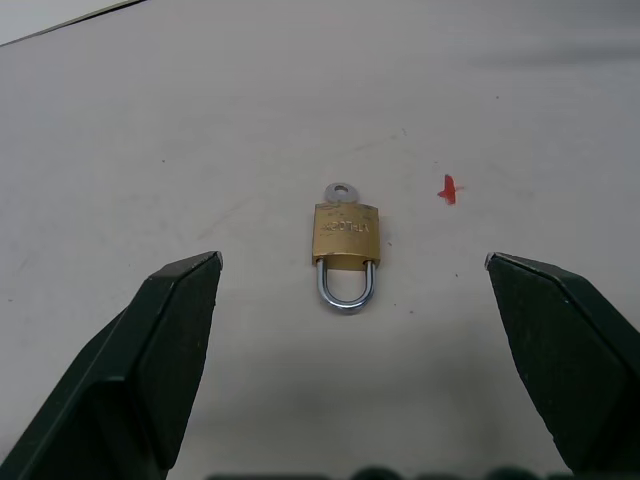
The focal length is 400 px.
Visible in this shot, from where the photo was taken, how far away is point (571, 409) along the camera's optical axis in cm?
7.0

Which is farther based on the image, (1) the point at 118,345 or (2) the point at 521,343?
(2) the point at 521,343

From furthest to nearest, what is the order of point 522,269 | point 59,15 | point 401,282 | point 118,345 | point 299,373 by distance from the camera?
point 59,15, point 401,282, point 299,373, point 522,269, point 118,345

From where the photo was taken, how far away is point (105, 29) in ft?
0.752

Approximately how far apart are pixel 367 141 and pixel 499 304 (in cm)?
10.4

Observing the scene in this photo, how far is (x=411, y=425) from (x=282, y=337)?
4.4 cm

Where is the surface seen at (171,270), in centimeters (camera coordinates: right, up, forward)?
(-3.1, -0.6, 8.2)

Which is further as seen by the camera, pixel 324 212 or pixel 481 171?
pixel 481 171

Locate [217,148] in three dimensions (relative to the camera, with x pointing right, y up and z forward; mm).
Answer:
(-44, 41, 171)

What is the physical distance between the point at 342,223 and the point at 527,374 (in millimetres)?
73

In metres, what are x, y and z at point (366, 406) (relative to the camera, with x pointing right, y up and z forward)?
(0.013, -0.046, 0.109)

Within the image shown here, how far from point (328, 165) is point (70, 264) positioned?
4.10 inches

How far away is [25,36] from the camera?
0.746 feet

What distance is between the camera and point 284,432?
100 mm

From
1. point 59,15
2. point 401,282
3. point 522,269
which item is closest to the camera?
point 522,269

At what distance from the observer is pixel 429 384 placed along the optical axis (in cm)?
11.0

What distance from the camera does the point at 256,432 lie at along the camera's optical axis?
0.318ft

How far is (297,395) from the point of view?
0.108 metres

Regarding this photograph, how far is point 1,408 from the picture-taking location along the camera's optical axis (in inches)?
4.31

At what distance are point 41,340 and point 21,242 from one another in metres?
0.043

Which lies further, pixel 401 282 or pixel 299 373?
pixel 401 282

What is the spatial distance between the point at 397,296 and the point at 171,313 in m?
0.080

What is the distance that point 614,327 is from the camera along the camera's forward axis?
0.213 feet
